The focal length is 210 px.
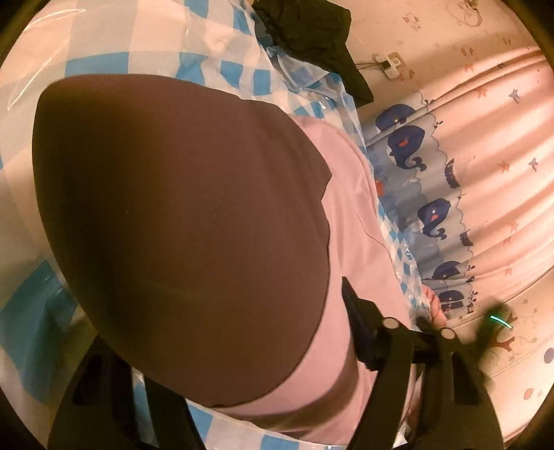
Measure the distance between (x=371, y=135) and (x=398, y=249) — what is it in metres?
0.527

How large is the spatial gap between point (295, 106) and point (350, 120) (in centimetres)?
27.3

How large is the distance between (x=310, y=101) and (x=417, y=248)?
1007 mm

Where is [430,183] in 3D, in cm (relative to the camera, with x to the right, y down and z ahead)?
(80.7, -22.5, 87.9)

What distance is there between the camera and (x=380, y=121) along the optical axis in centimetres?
79.1

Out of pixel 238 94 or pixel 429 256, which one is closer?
pixel 238 94

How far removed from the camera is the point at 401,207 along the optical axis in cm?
101.2

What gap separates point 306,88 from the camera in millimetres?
555

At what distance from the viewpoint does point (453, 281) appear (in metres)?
1.070

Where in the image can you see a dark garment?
[311,37]

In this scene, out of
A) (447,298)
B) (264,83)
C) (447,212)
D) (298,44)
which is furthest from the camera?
(447,298)

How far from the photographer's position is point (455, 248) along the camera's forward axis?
937mm

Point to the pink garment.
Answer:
[350, 215]

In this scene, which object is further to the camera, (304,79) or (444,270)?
(444,270)

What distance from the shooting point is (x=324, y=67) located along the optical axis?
0.526 m

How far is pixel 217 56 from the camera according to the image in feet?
0.686

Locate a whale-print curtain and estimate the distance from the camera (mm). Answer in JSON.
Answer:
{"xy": [429, 193], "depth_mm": 906}

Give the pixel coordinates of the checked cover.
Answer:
(103, 65)

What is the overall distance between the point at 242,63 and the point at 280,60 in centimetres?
32.8

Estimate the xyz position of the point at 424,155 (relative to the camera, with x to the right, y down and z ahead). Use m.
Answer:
(0.751, -0.357, 0.840)

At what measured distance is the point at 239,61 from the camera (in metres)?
0.260

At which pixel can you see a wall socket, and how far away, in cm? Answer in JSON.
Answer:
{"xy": [389, 65], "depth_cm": 75.1}
